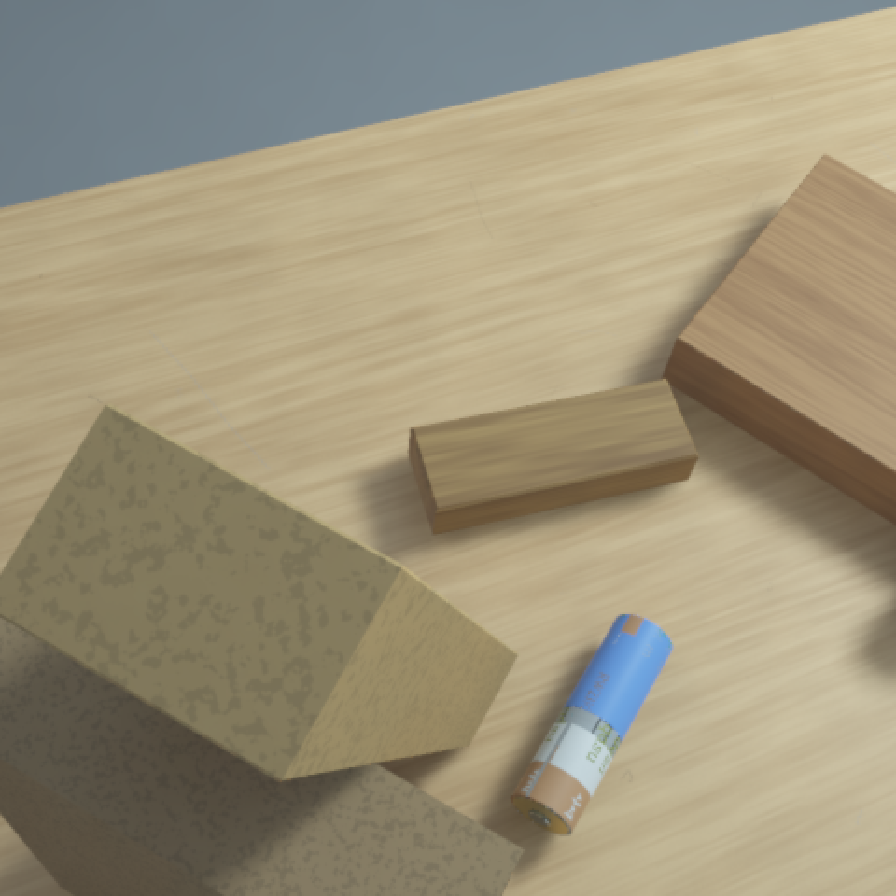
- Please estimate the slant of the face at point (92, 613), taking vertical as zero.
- 68 degrees
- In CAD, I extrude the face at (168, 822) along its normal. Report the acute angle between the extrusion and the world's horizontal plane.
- 90 degrees
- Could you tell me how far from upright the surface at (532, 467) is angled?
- 90 degrees
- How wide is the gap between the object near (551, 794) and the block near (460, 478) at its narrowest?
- 5 centimeters
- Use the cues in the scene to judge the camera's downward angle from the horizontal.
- 59 degrees
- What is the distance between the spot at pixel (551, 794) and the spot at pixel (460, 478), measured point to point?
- 11 centimeters
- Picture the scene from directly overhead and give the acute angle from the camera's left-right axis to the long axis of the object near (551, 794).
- 58 degrees
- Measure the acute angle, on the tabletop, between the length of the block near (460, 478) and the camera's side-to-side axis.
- 15 degrees
